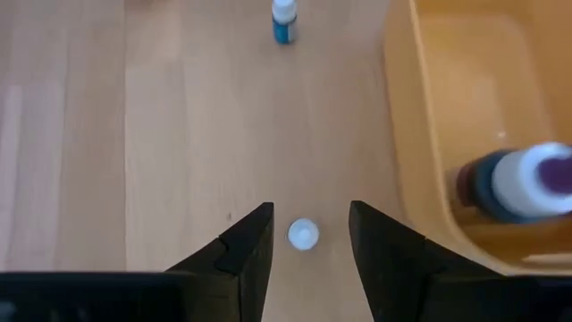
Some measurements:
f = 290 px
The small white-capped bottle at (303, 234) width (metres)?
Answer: 0.018 metres.
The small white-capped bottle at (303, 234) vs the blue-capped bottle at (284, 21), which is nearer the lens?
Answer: The small white-capped bottle.
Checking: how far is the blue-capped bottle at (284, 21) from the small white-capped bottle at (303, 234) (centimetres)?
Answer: 15.5 centimetres.
